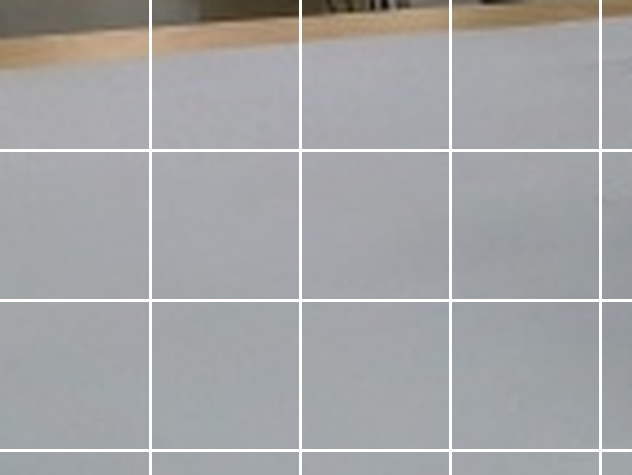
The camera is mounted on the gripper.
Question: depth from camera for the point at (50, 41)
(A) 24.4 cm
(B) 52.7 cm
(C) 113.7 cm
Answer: (B) 52.7 cm

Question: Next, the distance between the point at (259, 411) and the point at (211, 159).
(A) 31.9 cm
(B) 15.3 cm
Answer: (B) 15.3 cm

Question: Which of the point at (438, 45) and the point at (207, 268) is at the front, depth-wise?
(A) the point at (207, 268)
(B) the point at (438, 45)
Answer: (A) the point at (207, 268)

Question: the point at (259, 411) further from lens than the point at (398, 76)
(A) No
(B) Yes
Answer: (A) No

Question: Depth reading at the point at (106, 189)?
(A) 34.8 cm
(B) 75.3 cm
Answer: (A) 34.8 cm

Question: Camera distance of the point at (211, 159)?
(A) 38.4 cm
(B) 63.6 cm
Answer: (A) 38.4 cm

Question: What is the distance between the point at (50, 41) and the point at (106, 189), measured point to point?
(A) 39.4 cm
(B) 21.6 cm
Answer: (B) 21.6 cm

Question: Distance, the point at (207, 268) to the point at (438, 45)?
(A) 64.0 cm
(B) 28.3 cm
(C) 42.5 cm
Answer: (B) 28.3 cm

